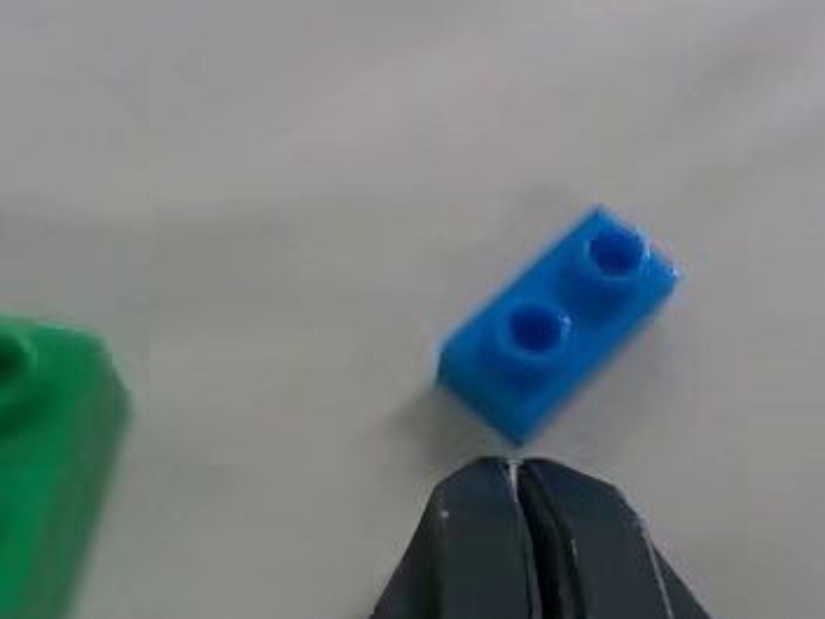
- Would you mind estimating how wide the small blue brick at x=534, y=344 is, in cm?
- The small blue brick at x=534, y=344 has a width of 1.6 cm.
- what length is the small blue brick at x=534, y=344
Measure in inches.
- Measured end to end, the small blue brick at x=534, y=344 is approximately 1.3 in.
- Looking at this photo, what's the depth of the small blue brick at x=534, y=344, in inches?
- The small blue brick at x=534, y=344 sits 4.7 in from the camera.
